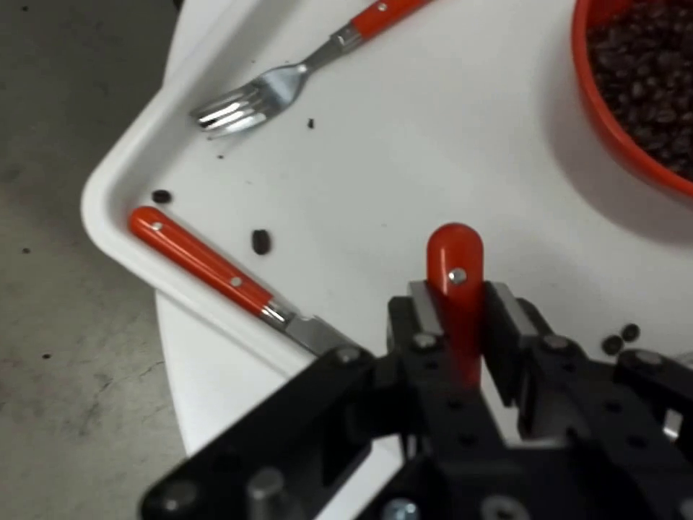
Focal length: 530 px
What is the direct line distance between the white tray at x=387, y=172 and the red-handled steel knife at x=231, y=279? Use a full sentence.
The distance from the white tray at x=387, y=172 to the red-handled steel knife at x=231, y=279 is 10.5 centimetres.
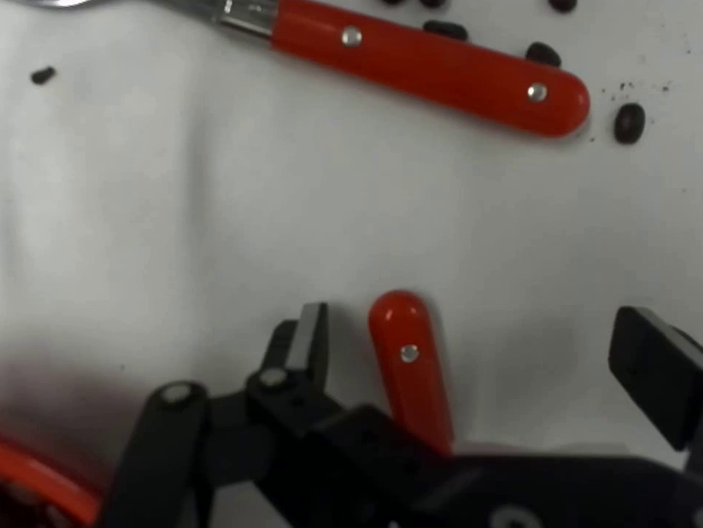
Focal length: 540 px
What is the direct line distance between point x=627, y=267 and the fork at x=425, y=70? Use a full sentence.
The distance from point x=627, y=267 to the fork at x=425, y=70 is 8.7 centimetres.
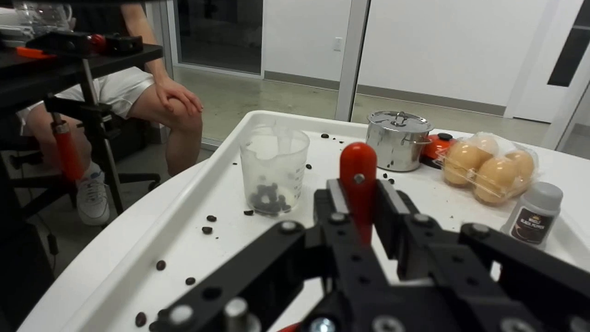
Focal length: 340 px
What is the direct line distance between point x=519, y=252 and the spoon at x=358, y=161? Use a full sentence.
The distance from point x=519, y=252 to the spoon at x=358, y=161 is 7.5 centimetres.
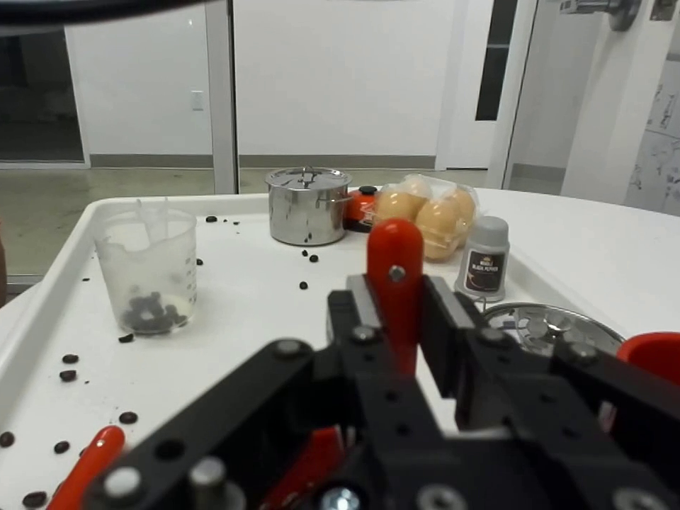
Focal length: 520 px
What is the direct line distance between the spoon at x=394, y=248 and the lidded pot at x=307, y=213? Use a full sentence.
The distance from the spoon at x=394, y=248 to the lidded pot at x=307, y=213 is 39.0 centimetres.
